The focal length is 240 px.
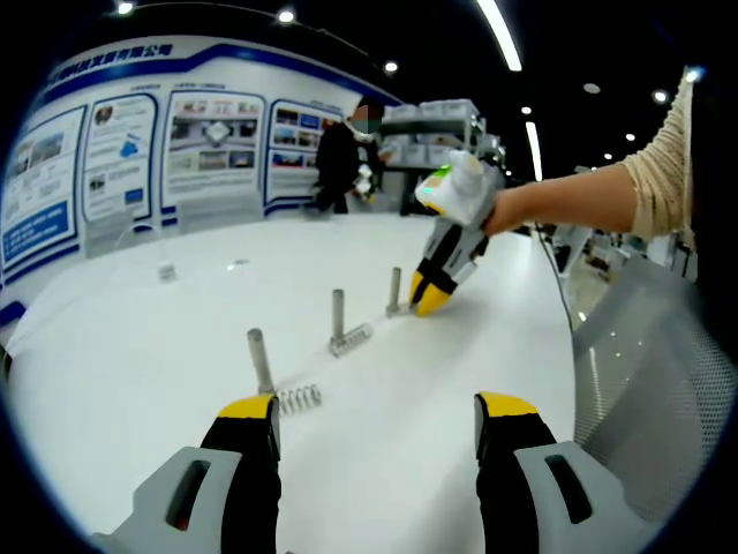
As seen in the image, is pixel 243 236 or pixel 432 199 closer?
pixel 432 199

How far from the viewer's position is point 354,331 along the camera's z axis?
26.8cm

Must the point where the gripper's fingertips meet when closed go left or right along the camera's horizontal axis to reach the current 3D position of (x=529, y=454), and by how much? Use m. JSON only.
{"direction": "right", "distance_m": 0.046}

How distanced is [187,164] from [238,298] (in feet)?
6.390

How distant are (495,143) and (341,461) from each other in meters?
3.352

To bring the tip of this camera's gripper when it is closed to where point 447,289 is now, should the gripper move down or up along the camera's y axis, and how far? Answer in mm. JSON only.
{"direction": "up", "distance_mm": 51}

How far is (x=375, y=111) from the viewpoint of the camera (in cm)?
144.3

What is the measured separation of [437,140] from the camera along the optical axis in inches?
117.00

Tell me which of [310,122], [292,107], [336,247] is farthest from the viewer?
[310,122]

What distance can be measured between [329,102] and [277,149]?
2.901 ft

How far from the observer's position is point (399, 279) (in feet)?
1.014

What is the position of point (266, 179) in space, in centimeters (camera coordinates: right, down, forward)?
(-100.7, -98.4, 202.7)

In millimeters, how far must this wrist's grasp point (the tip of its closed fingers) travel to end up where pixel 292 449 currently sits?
78

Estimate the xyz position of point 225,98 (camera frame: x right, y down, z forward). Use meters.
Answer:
(-1.276, -1.594, 1.369)

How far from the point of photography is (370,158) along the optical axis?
63.27 inches

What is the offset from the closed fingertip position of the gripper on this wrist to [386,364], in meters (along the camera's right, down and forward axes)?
(0.010, 0.019, 0.109)

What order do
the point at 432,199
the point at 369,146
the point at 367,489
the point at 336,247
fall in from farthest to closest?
the point at 369,146, the point at 336,247, the point at 432,199, the point at 367,489

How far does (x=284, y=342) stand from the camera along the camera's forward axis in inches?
9.51

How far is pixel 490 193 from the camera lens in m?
0.237

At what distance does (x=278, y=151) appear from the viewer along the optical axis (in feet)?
6.570

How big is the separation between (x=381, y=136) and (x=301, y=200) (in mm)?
1495

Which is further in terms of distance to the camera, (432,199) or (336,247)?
(336,247)

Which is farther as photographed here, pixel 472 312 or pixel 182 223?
pixel 182 223

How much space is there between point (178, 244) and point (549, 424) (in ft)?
3.198

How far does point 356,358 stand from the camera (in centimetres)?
23.0

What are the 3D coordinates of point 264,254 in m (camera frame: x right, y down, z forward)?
(-0.256, -0.067, 0.538)

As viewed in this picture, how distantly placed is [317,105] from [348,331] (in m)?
2.756
